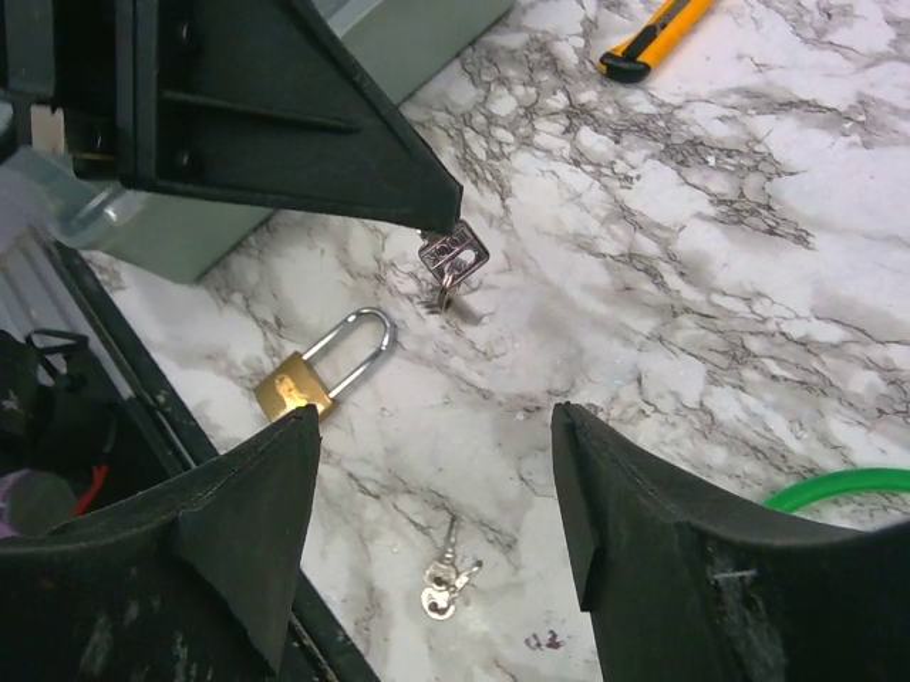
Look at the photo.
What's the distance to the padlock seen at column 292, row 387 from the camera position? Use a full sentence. Relative to the camera, the padlock seen at column 292, row 387 sits at a depth of 40.8 cm.
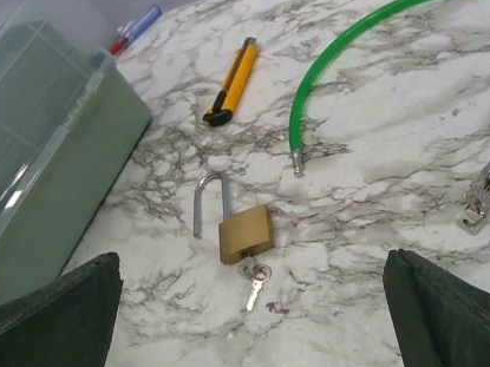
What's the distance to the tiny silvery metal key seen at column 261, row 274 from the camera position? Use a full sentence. Relative to the camera, the tiny silvery metal key seen at column 261, row 274 sits at a depth of 43.8 cm.
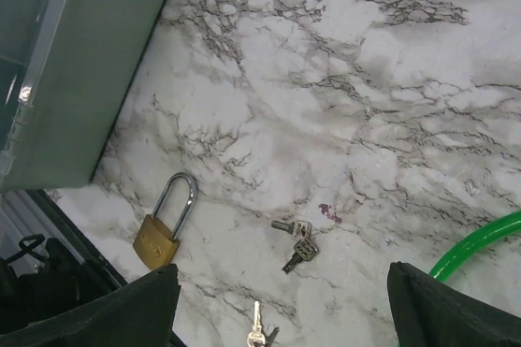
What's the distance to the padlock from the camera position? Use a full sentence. Relative to the camera, the padlock sits at a depth of 40.2 cm.
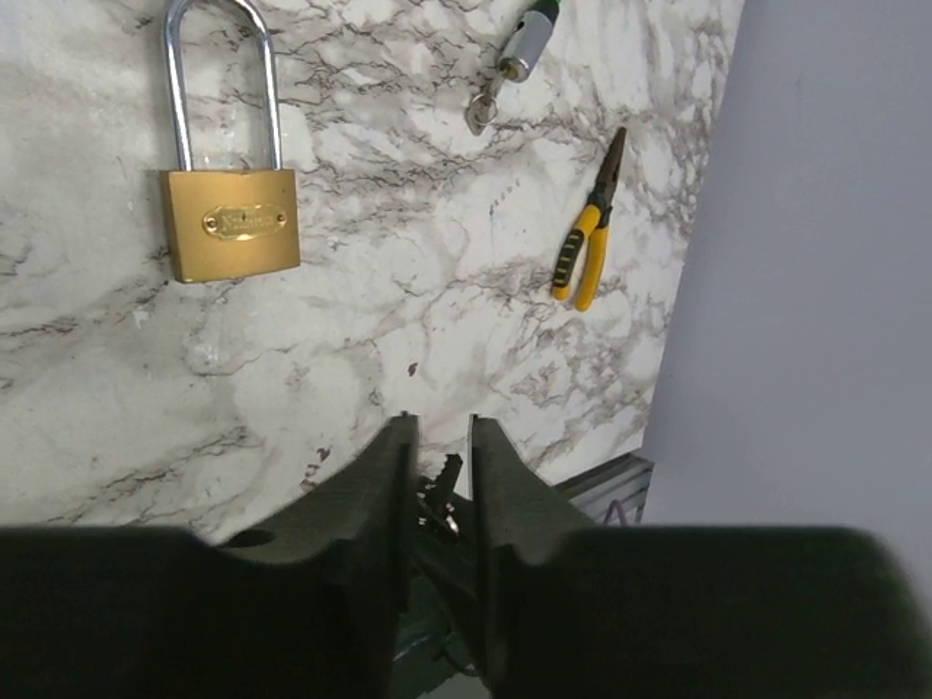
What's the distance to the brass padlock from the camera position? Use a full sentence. Relative to the camera, the brass padlock sits at a depth of 23.9 cm.
